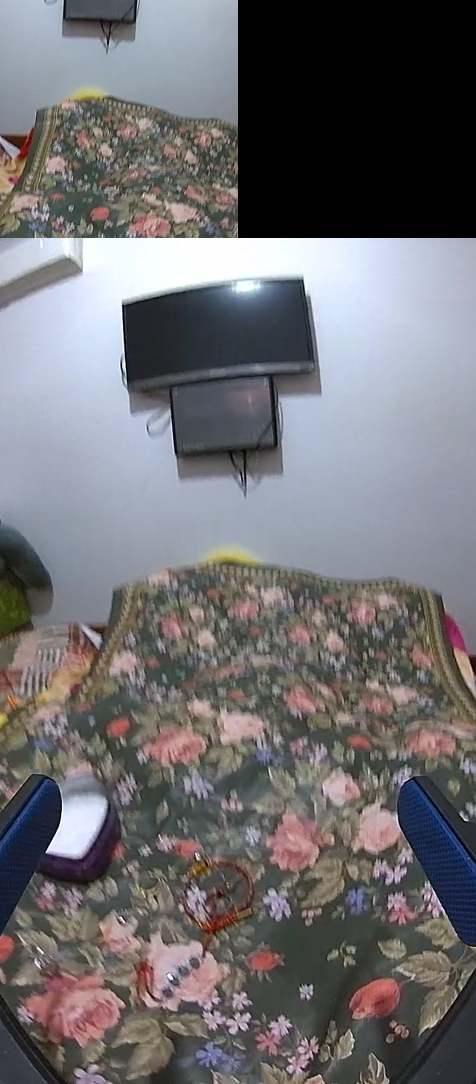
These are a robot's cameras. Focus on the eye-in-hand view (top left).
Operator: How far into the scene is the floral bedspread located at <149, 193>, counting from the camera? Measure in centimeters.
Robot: about 46.5 cm
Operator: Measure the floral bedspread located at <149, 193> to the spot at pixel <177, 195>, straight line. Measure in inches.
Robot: about 2.5 in
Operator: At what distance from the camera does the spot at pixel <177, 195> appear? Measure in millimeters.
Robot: about 494 mm
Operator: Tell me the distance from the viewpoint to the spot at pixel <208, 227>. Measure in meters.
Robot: about 0.377 m
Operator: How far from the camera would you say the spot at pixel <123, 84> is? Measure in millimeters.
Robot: about 1653 mm
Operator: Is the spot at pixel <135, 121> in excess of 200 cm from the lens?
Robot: no
